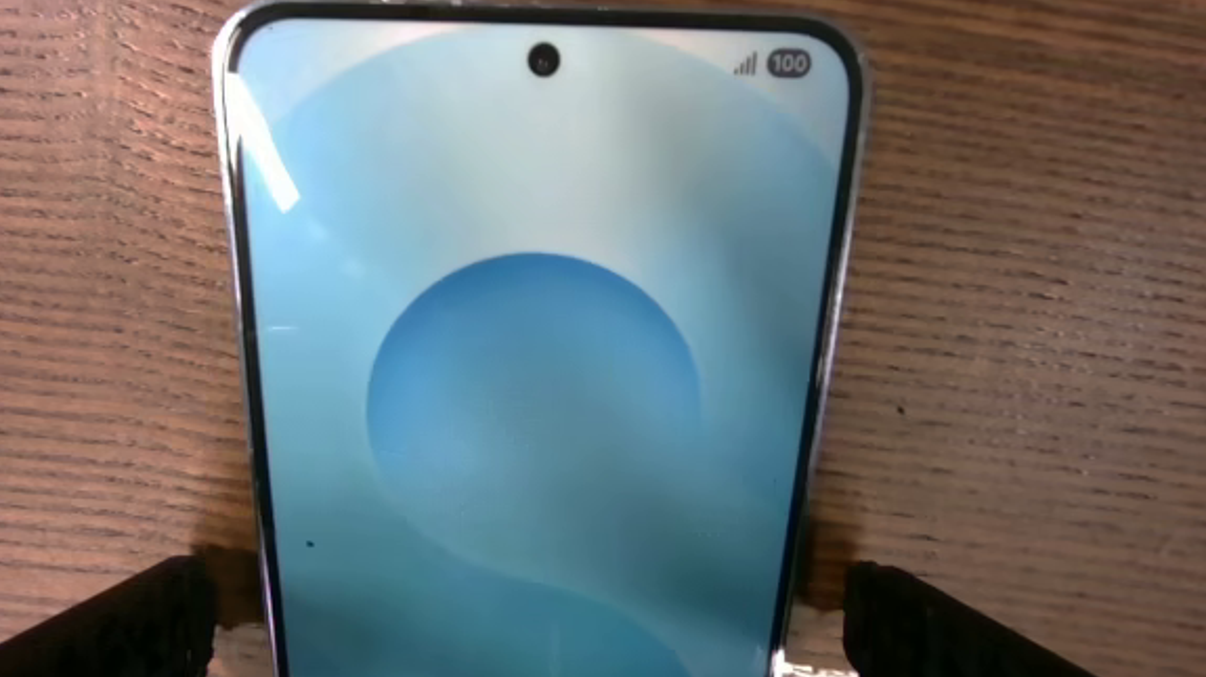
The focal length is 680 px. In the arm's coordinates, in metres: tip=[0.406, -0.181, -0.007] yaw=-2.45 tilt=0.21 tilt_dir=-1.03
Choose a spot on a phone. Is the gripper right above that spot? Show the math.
Phone: at (537, 185)
Going straight down, the gripper lands at: (535, 599)
Gap right in the image ≈ 0.000 m
Gap up in the image ≈ 0.056 m
Image right, in the arm's axes = (cos(yaw), sin(yaw)) = (cos(-2.45), sin(-2.45)) = (-0.770, -0.638)
Image up, in the arm's axes = (-sin(yaw), cos(yaw)) = (0.638, -0.770)
Move = gap right * image right + gap up * image up = 0.000 * (-0.770, -0.638) + 0.056 * (0.638, -0.770) = (0.036, -0.043) m
New position = tip + move = (0.406, -0.181) + (0.036, -0.043) = (0.442, -0.224) m
Distance to move = sqrt(0.036^2 + (-0.043)^2) = 0.056 m
Lined up (within 0.02 m)? 0.056 >= 0.02, so no
